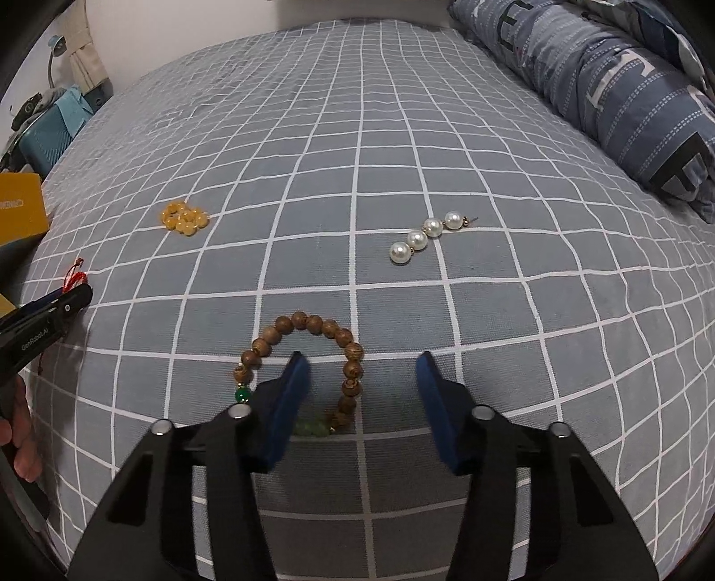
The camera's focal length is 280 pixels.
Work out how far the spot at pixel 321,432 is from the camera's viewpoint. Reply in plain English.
10.4 centimeters from the camera.
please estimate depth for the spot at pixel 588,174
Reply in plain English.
Roughly 20.7 centimeters from the viewpoint.
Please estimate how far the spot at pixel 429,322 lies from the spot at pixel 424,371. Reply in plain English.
Roughly 3.3 centimeters.
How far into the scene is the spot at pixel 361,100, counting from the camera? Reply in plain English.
Estimated at 30.4 centimeters.
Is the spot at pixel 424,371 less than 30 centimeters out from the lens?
yes
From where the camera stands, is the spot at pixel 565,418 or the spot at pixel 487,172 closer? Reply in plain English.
The spot at pixel 565,418 is the nearer one.
